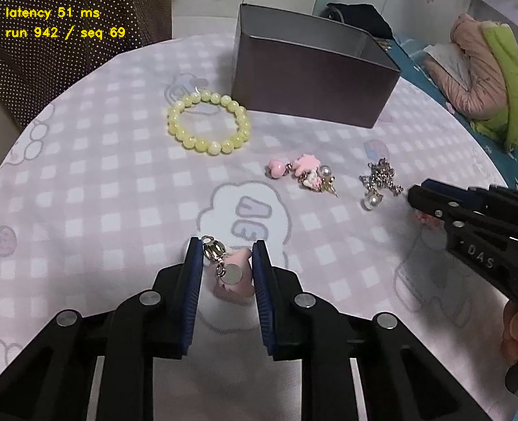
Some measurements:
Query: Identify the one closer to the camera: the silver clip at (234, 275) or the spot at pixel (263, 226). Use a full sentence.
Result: Looking at the silver clip at (234, 275) and the spot at pixel (263, 226), the camera sits closer to the silver clip at (234, 275).
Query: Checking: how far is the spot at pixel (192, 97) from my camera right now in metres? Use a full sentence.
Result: The camera is separated from the spot at pixel (192, 97) by 0.210 meters.
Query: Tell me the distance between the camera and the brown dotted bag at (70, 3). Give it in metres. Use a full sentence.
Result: The distance from the camera to the brown dotted bag at (70, 3) is 0.343 meters.
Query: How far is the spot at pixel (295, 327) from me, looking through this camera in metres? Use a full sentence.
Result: The scene depth at the spot at pixel (295, 327) is 0.076 meters.
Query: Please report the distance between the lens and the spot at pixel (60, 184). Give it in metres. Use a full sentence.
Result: The spot at pixel (60, 184) sits 0.148 meters from the camera.
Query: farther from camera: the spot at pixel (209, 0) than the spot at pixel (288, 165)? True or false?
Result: true
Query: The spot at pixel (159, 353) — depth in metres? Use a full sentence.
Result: By my estimate, the spot at pixel (159, 353) is 0.069 meters from the camera.
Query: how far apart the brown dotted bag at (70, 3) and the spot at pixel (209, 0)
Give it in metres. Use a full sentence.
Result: A string stretched from the brown dotted bag at (70, 3) to the spot at pixel (209, 0) would measure 0.880 meters.
